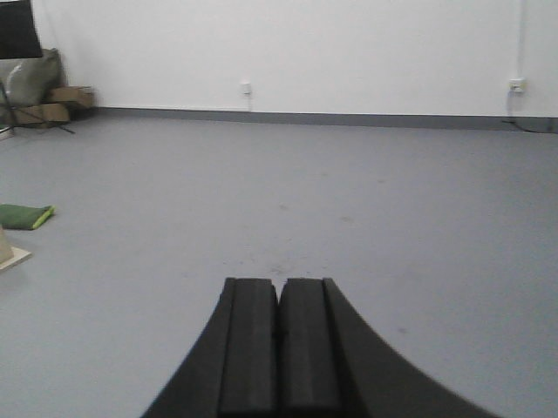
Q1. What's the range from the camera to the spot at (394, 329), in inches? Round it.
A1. 55 inches.

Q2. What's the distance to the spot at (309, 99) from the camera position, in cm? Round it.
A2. 365 centimeters.

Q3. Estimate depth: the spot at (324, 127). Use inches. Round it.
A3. 138 inches.

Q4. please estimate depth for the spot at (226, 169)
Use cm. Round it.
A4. 289 centimeters.

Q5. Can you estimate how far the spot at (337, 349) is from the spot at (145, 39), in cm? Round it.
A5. 461 centimeters.

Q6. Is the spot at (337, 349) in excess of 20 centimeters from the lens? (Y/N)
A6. N.

